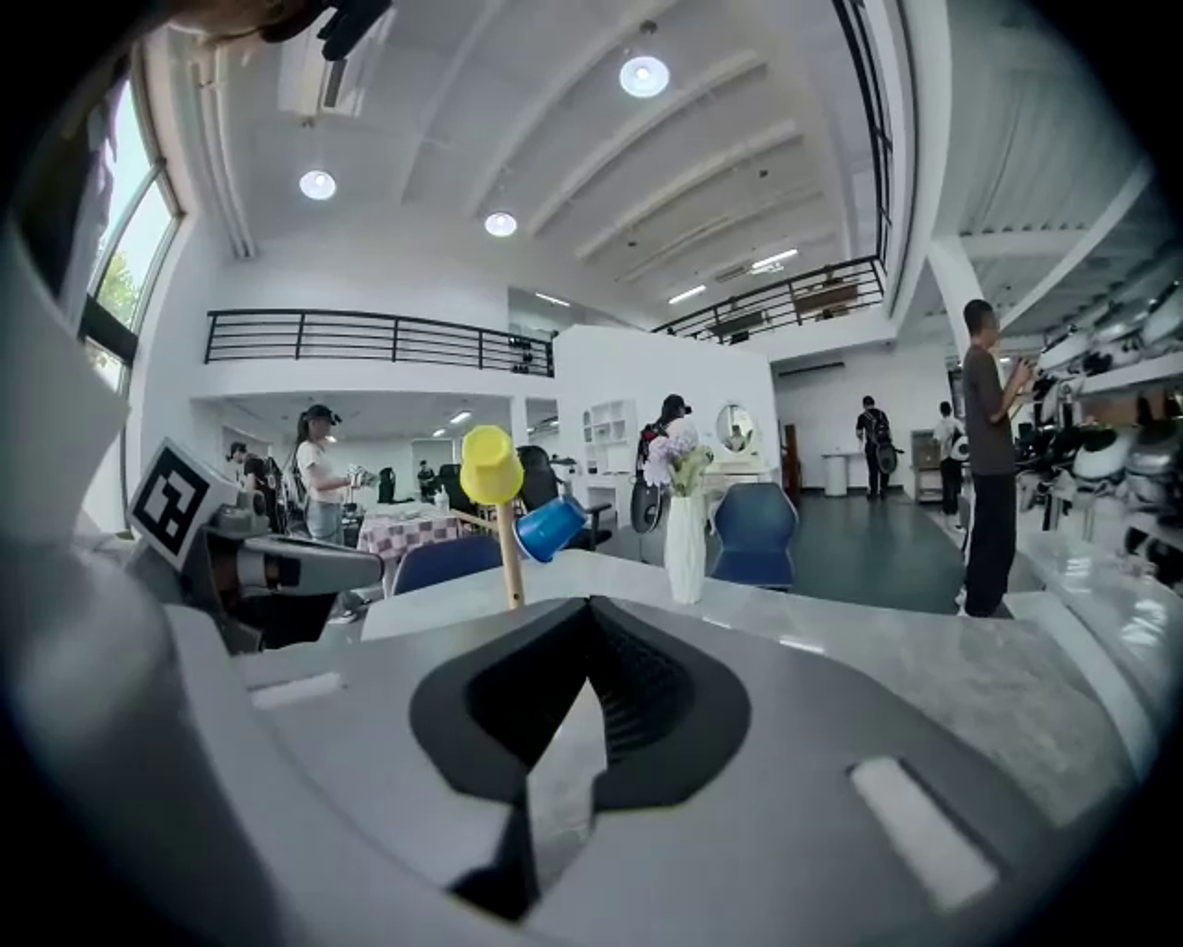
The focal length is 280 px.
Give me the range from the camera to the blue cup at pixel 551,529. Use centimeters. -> 33.6
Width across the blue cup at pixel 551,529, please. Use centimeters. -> 8.9
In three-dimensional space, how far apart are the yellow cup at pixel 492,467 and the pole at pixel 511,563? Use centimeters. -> 15.6
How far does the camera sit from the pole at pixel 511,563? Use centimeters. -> 34.8
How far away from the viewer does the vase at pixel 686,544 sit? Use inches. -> 19.3
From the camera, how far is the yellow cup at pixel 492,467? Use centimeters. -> 26.0
